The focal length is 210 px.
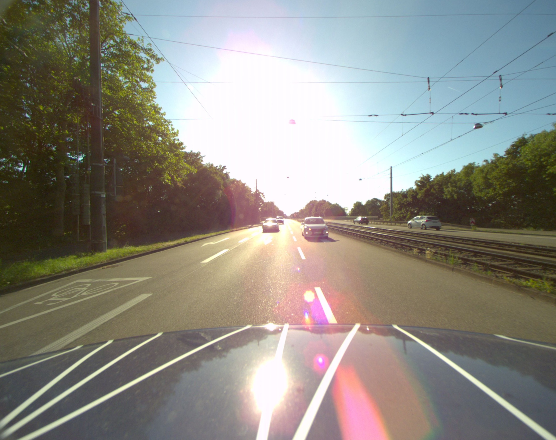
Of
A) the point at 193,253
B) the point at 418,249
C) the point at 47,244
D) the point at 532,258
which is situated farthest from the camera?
the point at 47,244

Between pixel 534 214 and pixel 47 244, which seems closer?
pixel 47 244

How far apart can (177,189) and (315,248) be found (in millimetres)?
15790

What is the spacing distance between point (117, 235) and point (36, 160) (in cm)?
705

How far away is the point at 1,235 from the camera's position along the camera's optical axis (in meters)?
10.7

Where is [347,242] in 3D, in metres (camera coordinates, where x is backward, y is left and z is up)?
(-12.29, -4.12, -1.33)

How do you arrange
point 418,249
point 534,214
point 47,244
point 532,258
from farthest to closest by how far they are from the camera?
1. point 534,214
2. point 47,244
3. point 418,249
4. point 532,258

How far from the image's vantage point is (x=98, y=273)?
727 centimetres

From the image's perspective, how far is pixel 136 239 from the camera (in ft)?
55.8

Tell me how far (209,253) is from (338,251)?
616 cm

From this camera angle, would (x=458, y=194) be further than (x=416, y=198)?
No

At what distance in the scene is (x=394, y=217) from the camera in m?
42.3

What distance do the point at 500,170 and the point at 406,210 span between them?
1783cm

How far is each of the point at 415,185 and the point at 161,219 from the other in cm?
4046

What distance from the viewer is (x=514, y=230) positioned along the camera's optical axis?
20.1 meters

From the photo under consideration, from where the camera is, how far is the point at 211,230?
1061 inches

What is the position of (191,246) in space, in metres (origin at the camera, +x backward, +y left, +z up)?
(-13.23, 5.35, -1.63)

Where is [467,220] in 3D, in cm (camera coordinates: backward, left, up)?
(-2642, -2470, -1)

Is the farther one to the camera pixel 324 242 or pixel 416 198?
pixel 416 198

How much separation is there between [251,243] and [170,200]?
511 inches

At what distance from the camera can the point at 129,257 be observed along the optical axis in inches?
363

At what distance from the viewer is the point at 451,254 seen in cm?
827

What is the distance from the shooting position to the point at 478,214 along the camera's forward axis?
2574cm
